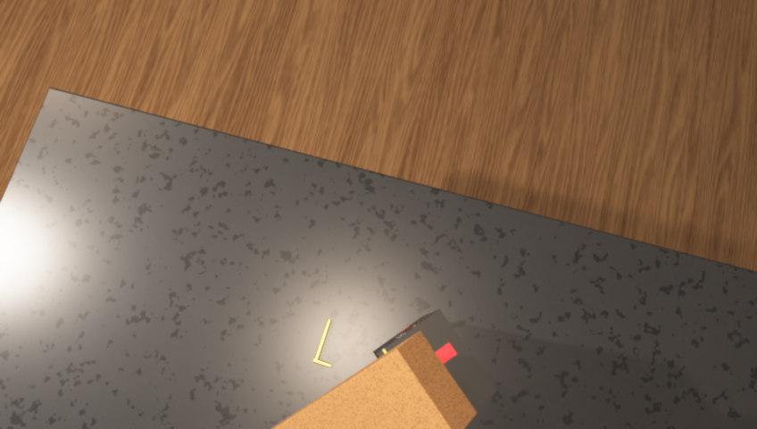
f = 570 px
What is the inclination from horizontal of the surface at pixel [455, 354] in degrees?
Approximately 0°.
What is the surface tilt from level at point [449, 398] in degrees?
Approximately 45°.
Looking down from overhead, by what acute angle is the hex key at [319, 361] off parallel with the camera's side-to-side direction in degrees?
Approximately 72°.
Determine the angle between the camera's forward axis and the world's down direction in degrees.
Approximately 13°.
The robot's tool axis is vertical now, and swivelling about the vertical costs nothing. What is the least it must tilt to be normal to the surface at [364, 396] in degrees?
Approximately 45°.
